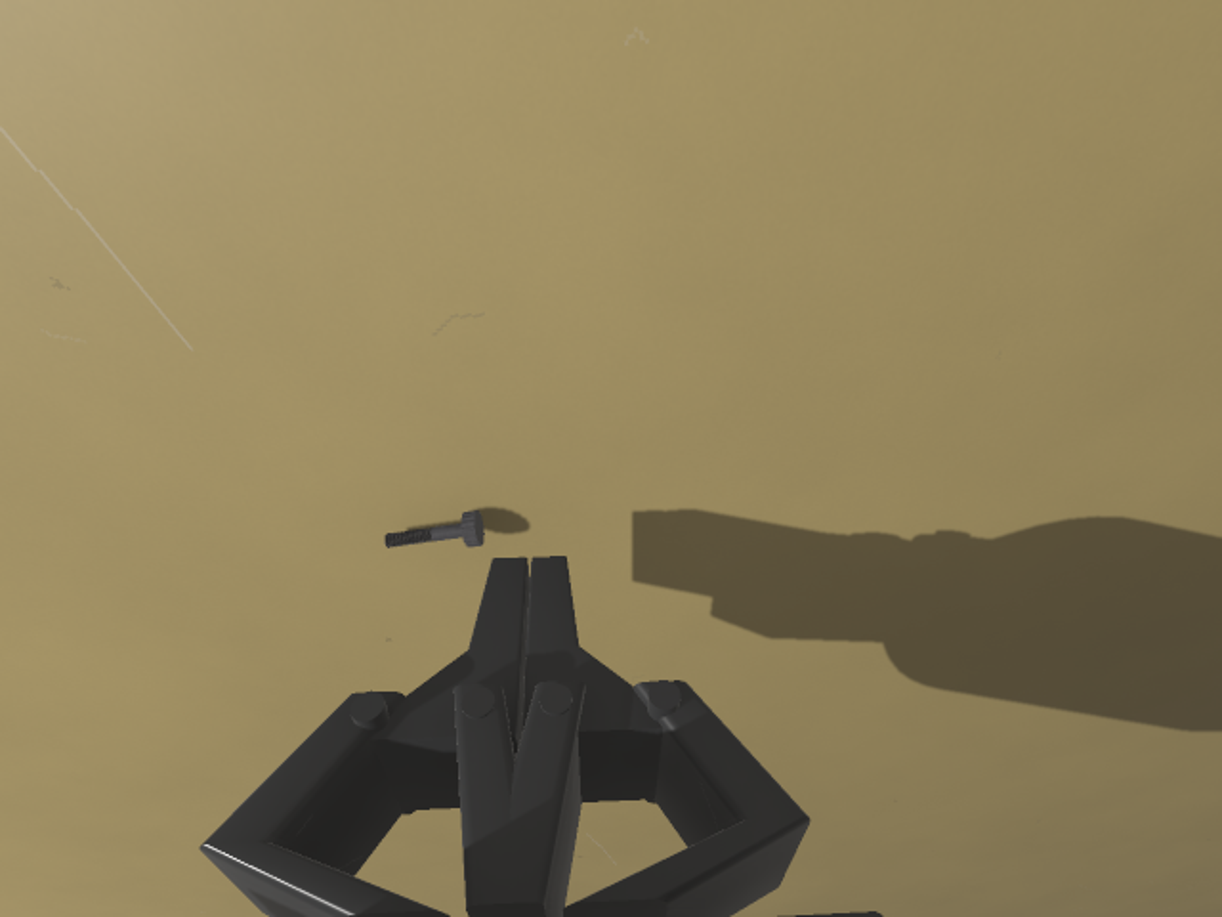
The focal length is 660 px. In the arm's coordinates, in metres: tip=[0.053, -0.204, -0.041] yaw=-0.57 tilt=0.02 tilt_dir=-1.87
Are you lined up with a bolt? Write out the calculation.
Bolt: at (443, 532)
Spot straight below the gripper: (537, 522)
Gap right in the image ≈ -0.018 m
Gap up in the image ≈ 0.003 m
Image right, in the arm's axes = (cos(yaw), sin(yaw)) = (cos(-0.57), sin(-0.57)) = (0.842, -0.540)
Image up, in the arm's axes = (-sin(yaw), cos(yaw)) = (0.540, 0.842)
Move = gap right * image right + gap up * image up = -0.018 * (0.842, -0.540) + 0.003 * (0.540, 0.842) = (-0.014, 0.012) m
New position = tip + move = (0.053, -0.204) + (-0.014, 0.012) = (0.039, -0.192) m
Length of the move = sqrt((-0.014)^2 + 0.012^2) = 0.018 m
Lined up (within 0.02 m)? 0.018 < 0.02, so yes
